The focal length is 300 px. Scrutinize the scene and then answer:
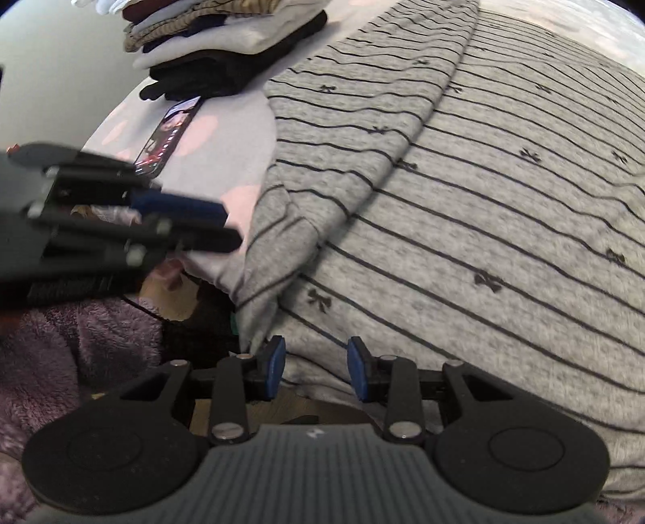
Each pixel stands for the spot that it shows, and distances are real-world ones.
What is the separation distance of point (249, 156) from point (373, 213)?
0.140 m

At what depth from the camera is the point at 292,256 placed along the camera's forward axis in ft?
0.574

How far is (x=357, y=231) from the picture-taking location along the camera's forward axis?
0.188 m

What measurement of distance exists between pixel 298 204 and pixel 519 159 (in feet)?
0.553

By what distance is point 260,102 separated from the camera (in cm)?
30.3

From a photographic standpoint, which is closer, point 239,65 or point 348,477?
point 348,477

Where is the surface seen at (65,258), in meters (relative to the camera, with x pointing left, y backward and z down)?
(0.081, -0.072, -0.004)

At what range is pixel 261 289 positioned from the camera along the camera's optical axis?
175 mm

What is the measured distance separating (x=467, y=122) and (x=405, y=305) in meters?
0.166

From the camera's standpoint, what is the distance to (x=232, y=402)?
2.71 inches

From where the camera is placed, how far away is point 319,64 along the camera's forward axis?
0.992ft

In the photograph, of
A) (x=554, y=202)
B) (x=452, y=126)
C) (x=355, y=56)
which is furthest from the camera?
(x=355, y=56)

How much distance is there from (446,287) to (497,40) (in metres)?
0.362

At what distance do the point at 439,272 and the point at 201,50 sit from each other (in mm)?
388

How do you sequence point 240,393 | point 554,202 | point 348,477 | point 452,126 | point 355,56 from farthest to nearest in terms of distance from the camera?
1. point 355,56
2. point 452,126
3. point 554,202
4. point 240,393
5. point 348,477

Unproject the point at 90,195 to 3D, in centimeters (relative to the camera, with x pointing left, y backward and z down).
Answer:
(10.7, -10.9, -3.6)

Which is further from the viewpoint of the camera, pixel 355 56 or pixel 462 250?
pixel 355 56

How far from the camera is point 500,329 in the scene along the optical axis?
14.0cm

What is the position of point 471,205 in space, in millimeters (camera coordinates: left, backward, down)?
(-98, -173, -42)

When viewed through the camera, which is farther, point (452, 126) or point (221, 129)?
point (221, 129)

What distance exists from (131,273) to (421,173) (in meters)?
0.184

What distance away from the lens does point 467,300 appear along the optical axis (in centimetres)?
15.3

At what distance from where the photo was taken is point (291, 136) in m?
0.240
